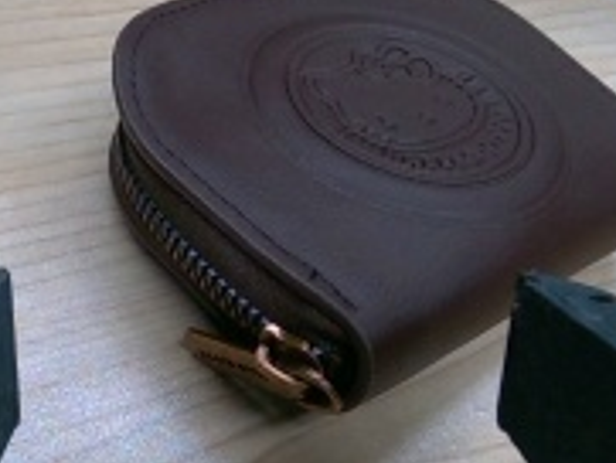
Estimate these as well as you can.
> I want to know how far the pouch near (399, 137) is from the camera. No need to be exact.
around 14 cm
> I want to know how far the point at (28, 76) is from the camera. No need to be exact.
around 17 cm
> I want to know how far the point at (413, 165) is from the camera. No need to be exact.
around 14 cm
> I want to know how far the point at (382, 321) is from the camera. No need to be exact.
around 11 cm
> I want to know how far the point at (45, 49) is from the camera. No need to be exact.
around 18 cm
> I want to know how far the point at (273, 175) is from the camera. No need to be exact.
around 13 cm
